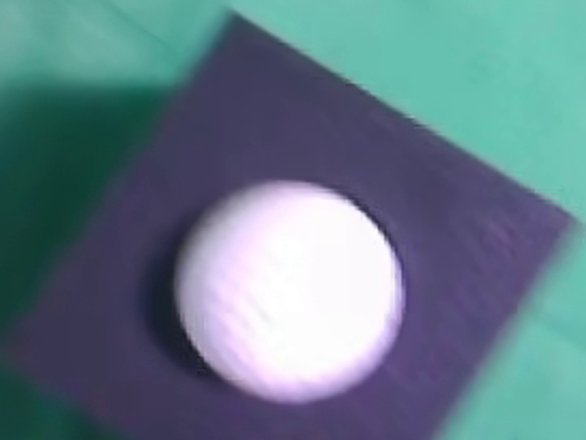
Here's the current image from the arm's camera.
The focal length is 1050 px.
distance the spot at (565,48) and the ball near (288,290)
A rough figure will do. 13 cm
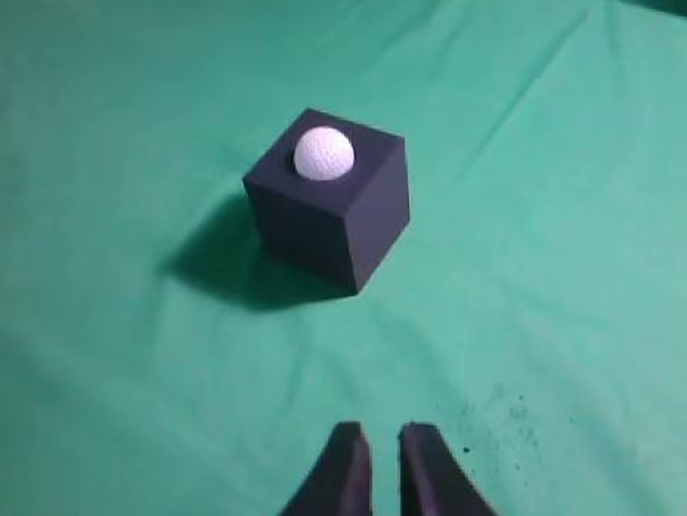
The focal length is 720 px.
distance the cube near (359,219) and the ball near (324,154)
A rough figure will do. 5 cm
